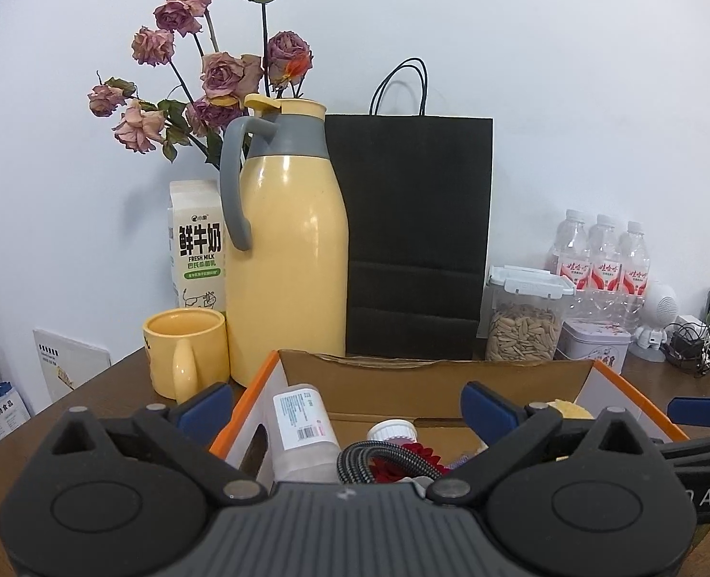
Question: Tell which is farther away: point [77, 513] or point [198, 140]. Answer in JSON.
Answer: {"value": "point [198, 140]"}

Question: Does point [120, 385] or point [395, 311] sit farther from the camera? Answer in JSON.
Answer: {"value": "point [395, 311]"}

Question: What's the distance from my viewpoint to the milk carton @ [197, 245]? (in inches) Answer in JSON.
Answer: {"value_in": 17.3}

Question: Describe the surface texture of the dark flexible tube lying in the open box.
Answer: The tube has a ribbed surface with closely spaced ridges along its curve.

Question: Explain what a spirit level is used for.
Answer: A spirit level is used to check whether a surface is perfectly horizontal or vertical.

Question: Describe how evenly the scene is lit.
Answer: The scene is lit fairly evenly, with soft indoor light and no harsh shadows on the pale wall.

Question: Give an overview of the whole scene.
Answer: An open cardboard box holding assorted items sits in front of the camera, with a dark gripper across the bottom of the view. Behind it on a brown surface are a yellow mug, a large yellow jug with a grey handle, a milk carton, a black paper bag, a clear container and some plastic bottles. Dried-looking pink flowers rise at the upper left against a pale wall.

